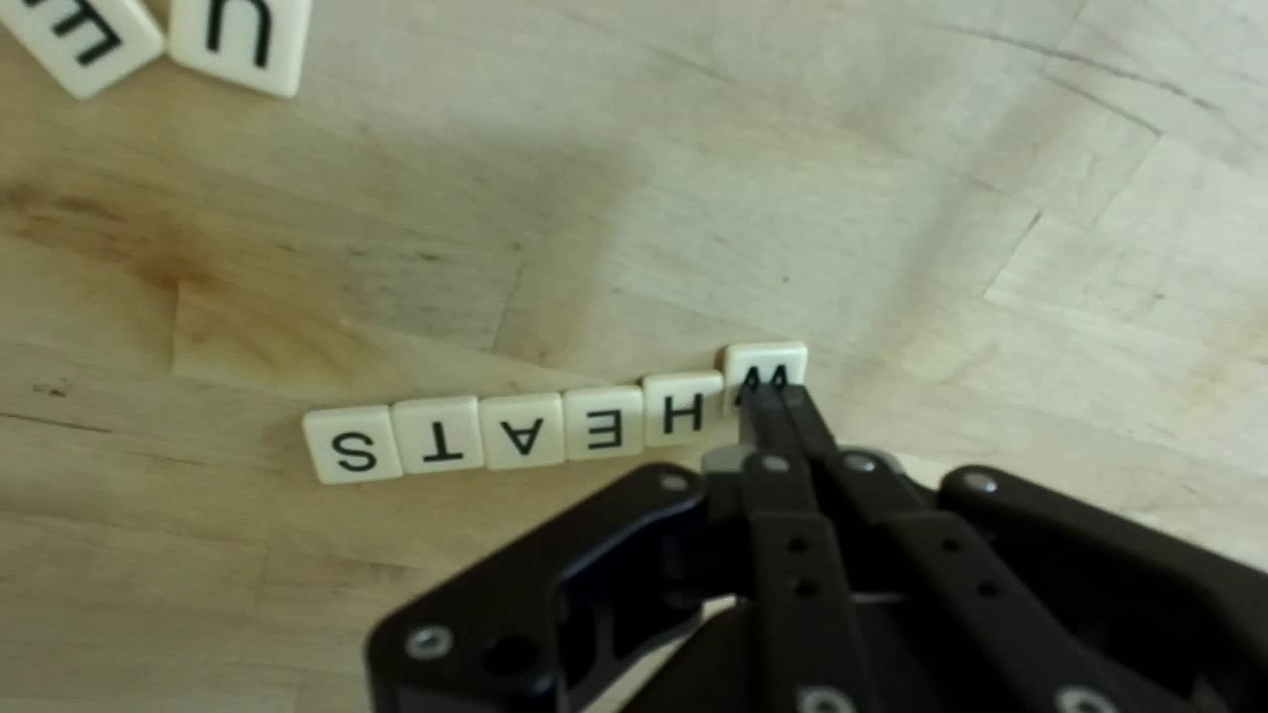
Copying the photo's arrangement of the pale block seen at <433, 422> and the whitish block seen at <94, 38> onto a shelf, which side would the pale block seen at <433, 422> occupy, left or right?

Right

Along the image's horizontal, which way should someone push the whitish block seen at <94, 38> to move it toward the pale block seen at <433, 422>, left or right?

Right

